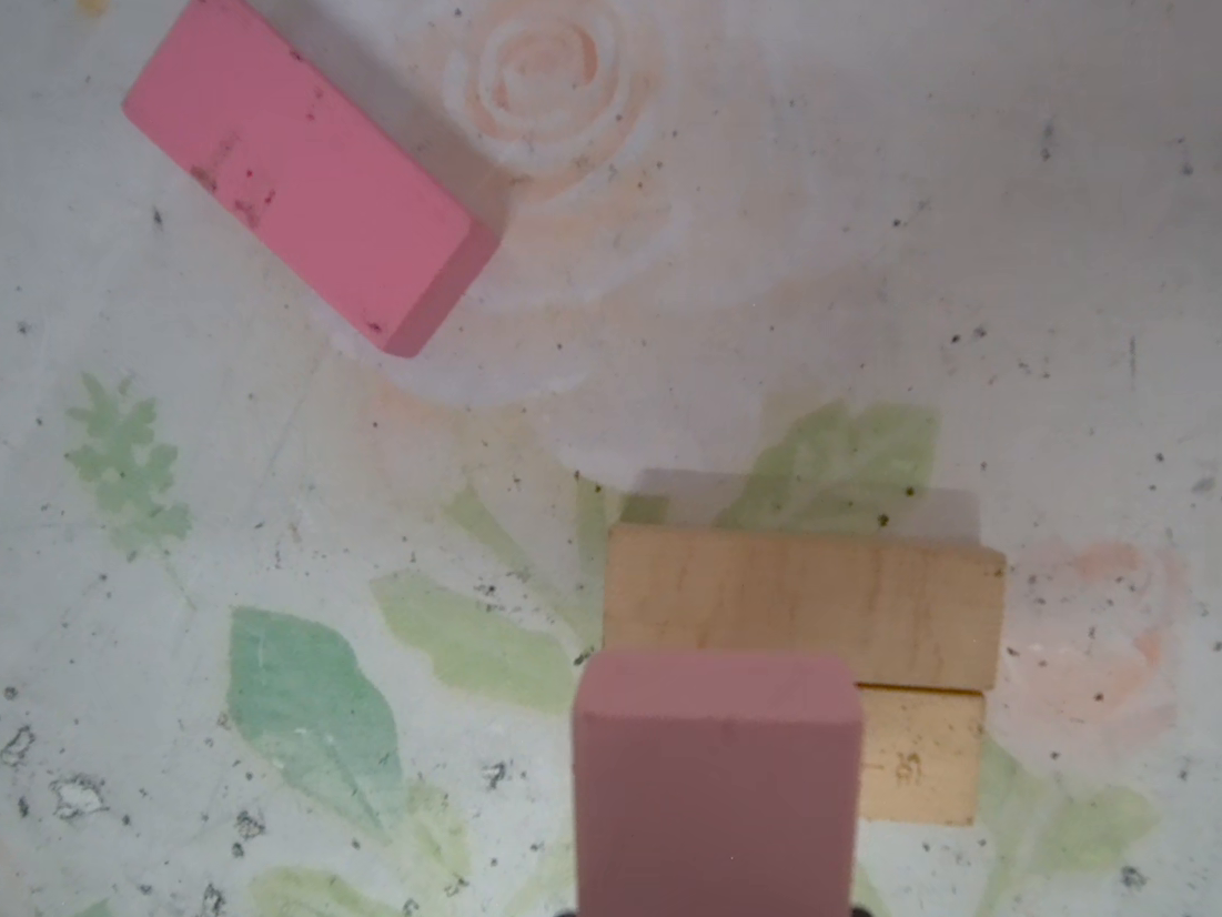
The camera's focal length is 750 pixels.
**Question:** Where should a text box go to avoid covering the pink brick at (246, 116), right or left?
**Answer:** right

**Question:** To bring the pink brick at (246, 116) to the middle of the view, should the image content be dragged right or left?
**Answer:** right

